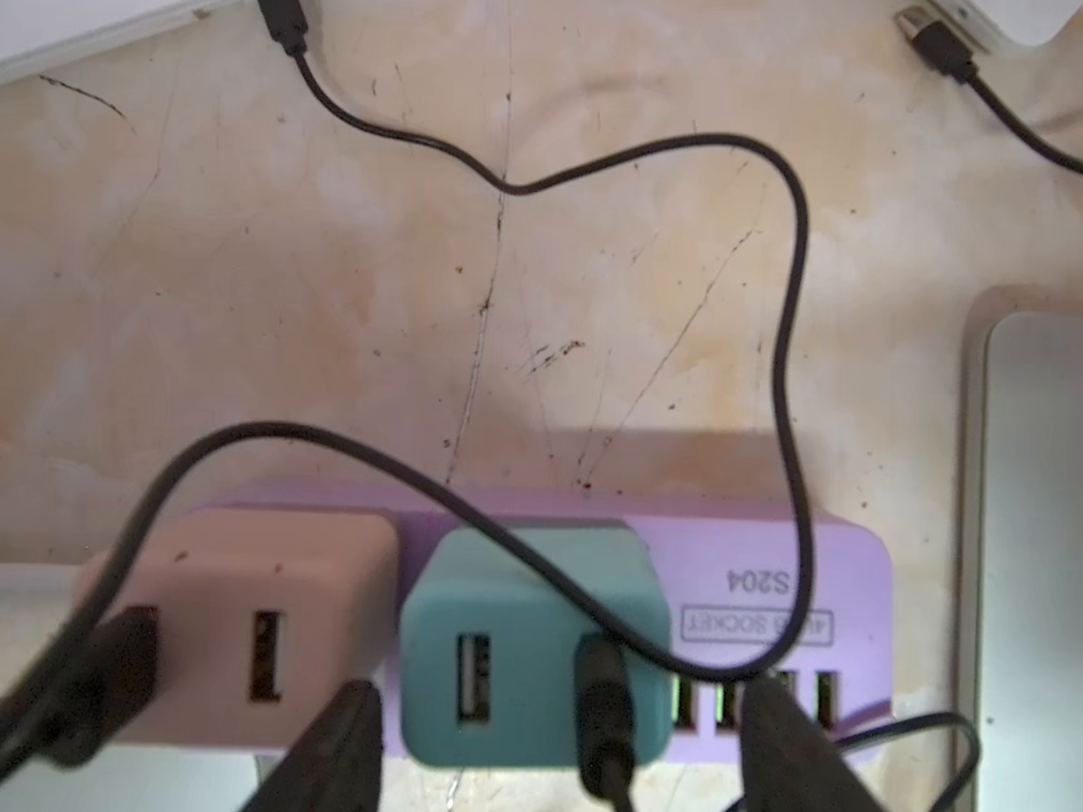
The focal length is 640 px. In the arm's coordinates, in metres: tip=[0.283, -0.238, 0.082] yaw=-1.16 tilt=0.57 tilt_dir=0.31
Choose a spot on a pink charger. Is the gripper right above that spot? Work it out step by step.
Pink charger: pixel (263, 569)
Spot straight below the gripper: (553, 714)
Offset right in the picture ~ -0.041 m
Offset up in the picture ~ 0.020 m
Picture right, in the arm's axes = (cos(yaw), sin(yaw)) = (cos(-1.16), sin(-1.16)) = (0.399, -0.917)
Picture up, in the arm's axes = (-sin(yaw), cos(yaw)) = (0.917, 0.399)
Move = offset right * picture right + offset up * picture up = -0.041 * (0.399, -0.917) + 0.020 * (0.917, 0.399) = (0.002, 0.046) m
Target = tip + move = (0.283, -0.238) + (0.002, 0.046) = (0.285, -0.192) m
Length of the move = sqrt(0.002**2 + 0.046**2) = 0.046 m
Lined up (within 0.02 m)? 0.046 >= 0.02, so no
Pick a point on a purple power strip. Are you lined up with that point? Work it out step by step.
Purple power strip: pixel (772, 569)
Spot straight below the gripper: (553, 714)
Offset right in the picture ~ 0.051 m
Offset up in the picture ~ 0.009 m
Picture right, in the arm's axes = (cos(yaw), sin(yaw)) = (cos(-1.16), sin(-1.16)) = (0.399, -0.917)
Picture up, in the arm's axes = (-sin(yaw), cos(yaw)) = (0.917, 0.399)
Move = offset right * picture right + offset up * picture up = 0.051 * (0.399, -0.917) + 0.009 * (0.917, 0.399) = (0.029, -0.043) m
Target = tip + move = (0.283, -0.238) + (0.029, -0.043) = (0.312, -0.281) m
Length of the move = sqrt(0.029**2 + (-0.043)**2) = 0.052 m
Lined up (within 0.02 m)? 0.052 >= 0.02, so no
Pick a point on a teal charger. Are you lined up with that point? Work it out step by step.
Teal charger: pixel (442, 596)
Spot straight below the gripper: (553, 714)
Offset right in the picture ~ -0.016 m
Offset up in the picture ~ 0.017 m
Picture right, in the arm's axes = (cos(yaw), sin(yaw)) = (cos(-1.16), sin(-1.16)) = (0.399, -0.917)
Picture up, in the arm's axes = (-sin(yaw), cos(yaw)) = (0.917, 0.399)
Move = offset right * picture right + offset up * picture up = -0.016 * (0.399, -0.917) + 0.017 * (0.917, 0.399) = (0.009, 0.021) m
Target = tip + move = (0.283, -0.238) + (0.009, 0.021) = (0.292, -0.217) m
Length of the move = sqrt(0.009**2 + 0.021**2) = 0.023 m
Lined up (within 0.02 m)? 0.023 >= 0.02, so no
